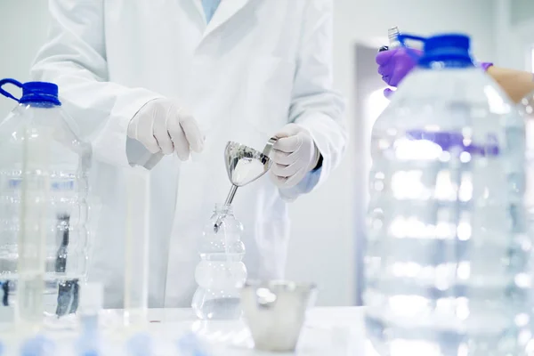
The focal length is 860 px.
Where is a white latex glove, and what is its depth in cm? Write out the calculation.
Pixel: (165, 129)
Edges: (133, 117), (203, 144)
Span in the image = √((203 - 133)² + (144 - 117)²) = 75 px
Actual span ≈ 10.5 cm
Depth = focal length · actual span / span in the image = 860 · 10.5 / 75 = 120.4 cm
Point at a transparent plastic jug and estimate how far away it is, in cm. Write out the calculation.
Pixel: (220, 268)
Edges: (215, 319), (225, 206)
Span in the image = √((225 - 215)² + (319 - 206)²) = 113 px
Actual span ≈ 15.6 cm
Depth = focal length · actual span / span in the image = 860 · 15.6 / 113 = 118.7 cm
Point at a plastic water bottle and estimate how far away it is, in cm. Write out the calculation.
Pixel: (447, 215)
Edges: (447, 36), (449, 354)
Span in the image = √((449 - 447)² + (354 - 36)²) = 318 px
Actual span ≈ 33.0 cm
Depth = focal length · actual span / span in the image = 860 · 33.0 / 318 = 89.2 cm
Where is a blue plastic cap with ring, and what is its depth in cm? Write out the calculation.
Pixel: (441, 50)
Edges: (400, 44), (470, 53)
Span in the image = √((470 - 400)² + (53 - 44)²) = 71 px
Actual span ≈ 7.1 cm
Depth = focal length · actual span / span in the image = 860 · 7.1 / 71 = 86.0 cm
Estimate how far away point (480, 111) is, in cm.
89.7
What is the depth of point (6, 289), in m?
1.05
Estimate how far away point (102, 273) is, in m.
1.30
